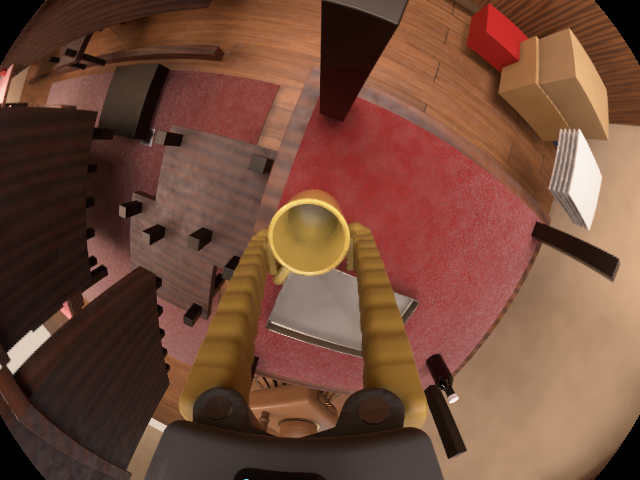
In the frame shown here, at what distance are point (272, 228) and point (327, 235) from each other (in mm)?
89

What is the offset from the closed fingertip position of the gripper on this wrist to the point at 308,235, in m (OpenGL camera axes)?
(-0.005, 0.010, -0.023)

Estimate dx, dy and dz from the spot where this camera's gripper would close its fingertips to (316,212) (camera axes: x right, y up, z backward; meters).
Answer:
(0.005, 0.036, -0.013)

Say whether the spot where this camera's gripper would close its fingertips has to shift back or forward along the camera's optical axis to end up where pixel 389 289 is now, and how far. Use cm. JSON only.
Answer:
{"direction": "back", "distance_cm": 12.0}

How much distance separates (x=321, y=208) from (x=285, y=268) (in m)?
0.08

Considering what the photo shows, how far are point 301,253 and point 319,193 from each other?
0.06 m

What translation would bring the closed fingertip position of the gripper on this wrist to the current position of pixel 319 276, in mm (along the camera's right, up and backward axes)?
(8, -76, -250)

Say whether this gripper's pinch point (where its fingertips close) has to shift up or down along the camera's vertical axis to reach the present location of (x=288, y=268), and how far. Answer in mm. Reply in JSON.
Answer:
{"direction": "down", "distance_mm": 21}

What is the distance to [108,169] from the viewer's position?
1.05 meters

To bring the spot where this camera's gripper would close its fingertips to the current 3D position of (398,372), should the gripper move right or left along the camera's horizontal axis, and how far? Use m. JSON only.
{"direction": "right", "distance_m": 0.036}

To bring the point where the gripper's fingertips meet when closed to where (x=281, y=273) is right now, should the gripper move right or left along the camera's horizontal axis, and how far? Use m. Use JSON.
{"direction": "left", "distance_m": 0.028}

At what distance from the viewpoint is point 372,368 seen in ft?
0.22

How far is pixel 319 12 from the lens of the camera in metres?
0.81

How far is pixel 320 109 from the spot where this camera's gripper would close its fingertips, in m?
0.26

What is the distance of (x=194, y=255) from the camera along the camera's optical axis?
2.462 feet

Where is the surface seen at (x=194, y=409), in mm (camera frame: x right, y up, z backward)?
(-38, -51, -45)

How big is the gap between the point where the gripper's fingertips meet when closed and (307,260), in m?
0.02

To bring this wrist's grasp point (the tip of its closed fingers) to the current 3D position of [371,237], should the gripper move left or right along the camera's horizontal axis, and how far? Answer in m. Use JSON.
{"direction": "right", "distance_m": 0.057}

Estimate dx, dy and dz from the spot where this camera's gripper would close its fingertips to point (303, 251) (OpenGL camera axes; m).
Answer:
(-0.009, -0.007, 0.001)

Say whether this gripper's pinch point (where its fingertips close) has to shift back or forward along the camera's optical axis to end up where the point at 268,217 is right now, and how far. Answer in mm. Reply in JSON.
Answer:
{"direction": "forward", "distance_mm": 210}
